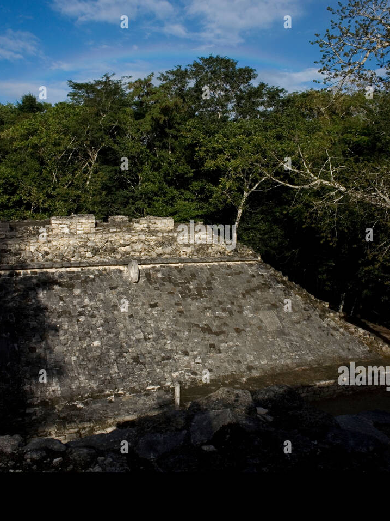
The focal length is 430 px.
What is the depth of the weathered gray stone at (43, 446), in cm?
388.7
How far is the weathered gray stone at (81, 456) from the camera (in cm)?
374.0
